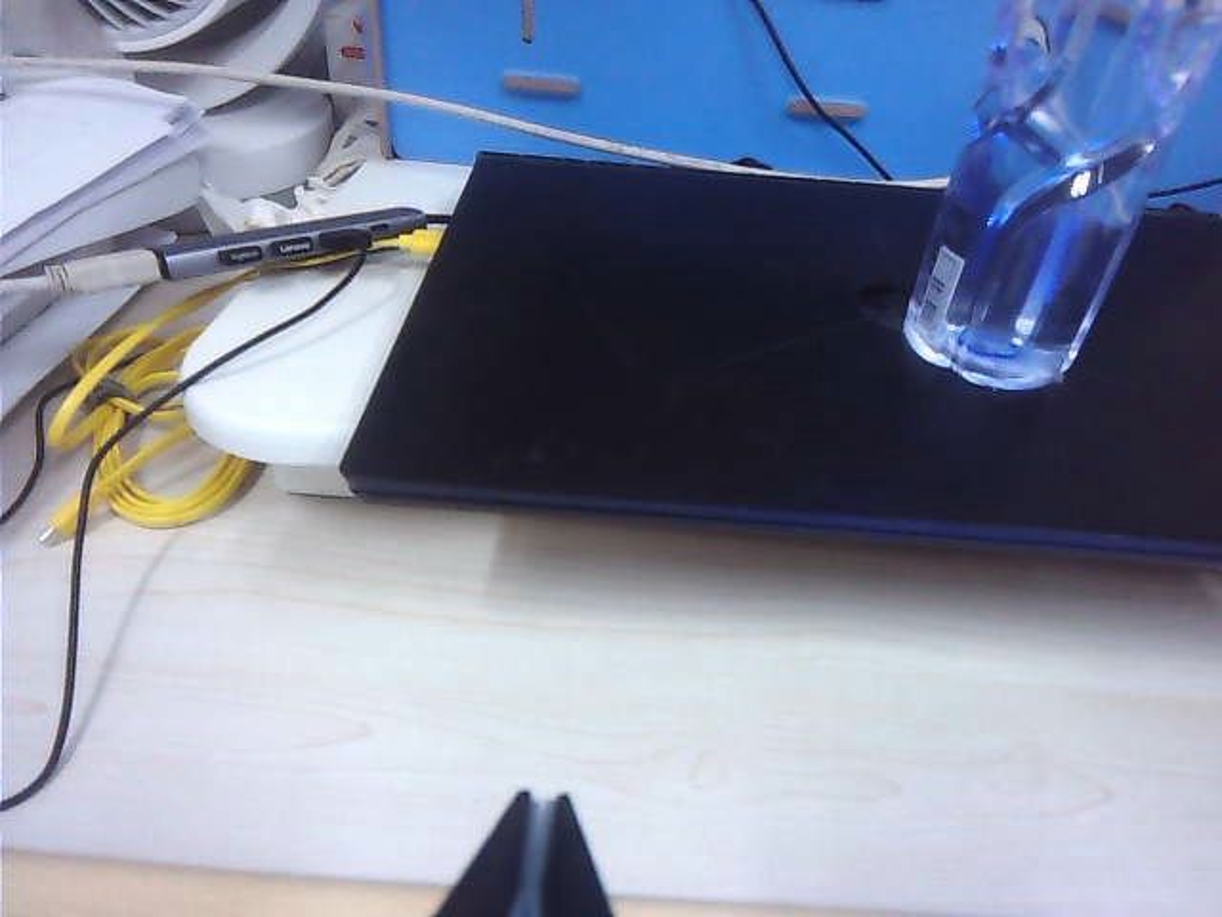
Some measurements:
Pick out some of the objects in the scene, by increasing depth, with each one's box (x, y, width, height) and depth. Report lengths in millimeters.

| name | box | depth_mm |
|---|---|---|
| clear plastic bottle | [905, 0, 317, 390] | 235 |
| black laptop | [342, 155, 880, 405] | 298 |
| white cable | [0, 275, 52, 21] | 315 |
| white paper stack | [0, 75, 204, 338] | 392 |
| yellow cable | [48, 229, 393, 308] | 397 |
| white electric fan | [78, 0, 254, 199] | 546 |

